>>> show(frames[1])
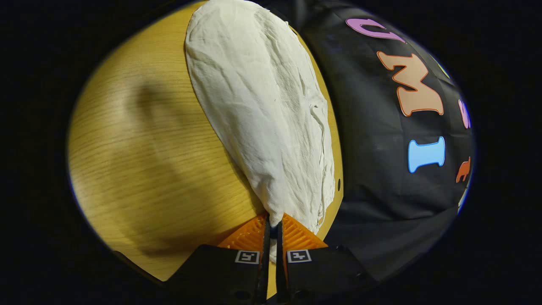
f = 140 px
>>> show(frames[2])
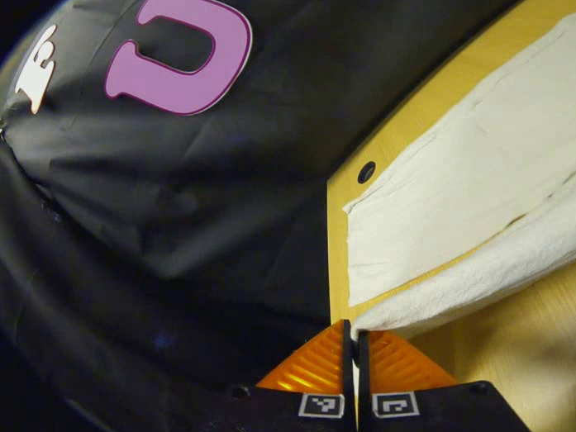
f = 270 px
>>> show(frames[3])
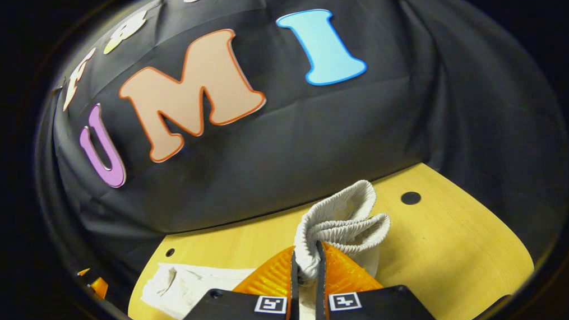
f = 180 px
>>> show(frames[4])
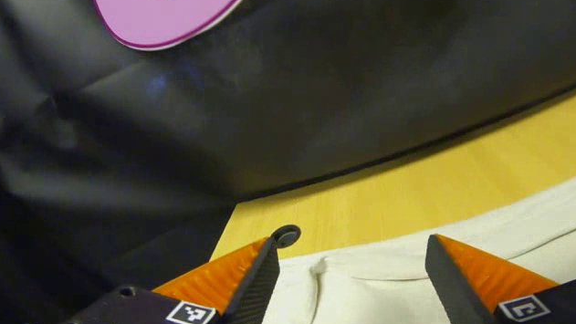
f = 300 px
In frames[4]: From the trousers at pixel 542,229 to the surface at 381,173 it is 0.269 m.
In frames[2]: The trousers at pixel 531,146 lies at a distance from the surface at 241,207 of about 0.615 m.
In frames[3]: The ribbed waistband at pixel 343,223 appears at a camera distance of 0.155 m.
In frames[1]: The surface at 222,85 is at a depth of 0.088 m.
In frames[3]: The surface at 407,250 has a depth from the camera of 0.239 m.
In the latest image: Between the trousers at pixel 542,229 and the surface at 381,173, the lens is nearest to the trousers at pixel 542,229.
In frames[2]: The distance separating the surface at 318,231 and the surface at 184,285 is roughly 0.472 m.
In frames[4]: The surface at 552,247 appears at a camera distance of 0.171 m.
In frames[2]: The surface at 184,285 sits 0.779 m from the camera.
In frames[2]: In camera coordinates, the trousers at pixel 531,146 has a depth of 0.168 m.
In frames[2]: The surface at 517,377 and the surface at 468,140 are 0.307 m apart.
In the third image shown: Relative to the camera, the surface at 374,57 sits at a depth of 0.367 m.
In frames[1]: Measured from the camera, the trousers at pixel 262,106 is 0.119 m away.
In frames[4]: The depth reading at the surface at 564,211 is 0.189 m.
